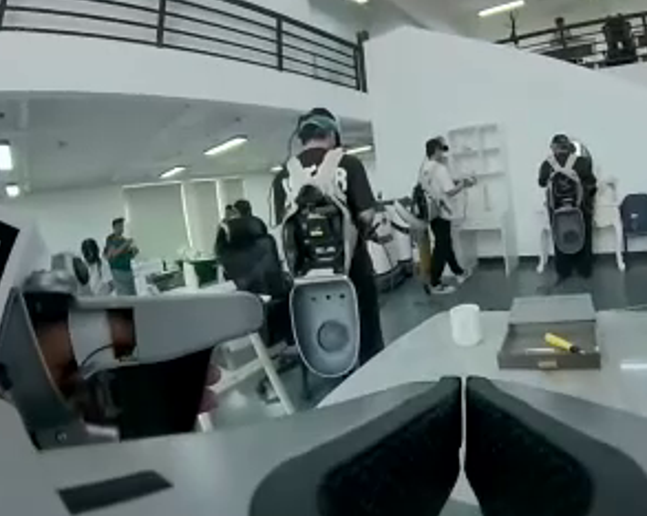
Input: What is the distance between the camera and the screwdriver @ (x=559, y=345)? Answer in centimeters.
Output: 65 centimetres
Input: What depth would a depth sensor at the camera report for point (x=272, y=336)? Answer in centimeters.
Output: 211 centimetres
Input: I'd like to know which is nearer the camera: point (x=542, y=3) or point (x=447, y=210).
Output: point (x=447, y=210)
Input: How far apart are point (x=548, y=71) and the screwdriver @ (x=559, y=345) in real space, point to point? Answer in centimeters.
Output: 387 centimetres
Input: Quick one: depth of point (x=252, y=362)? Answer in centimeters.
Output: 180 centimetres
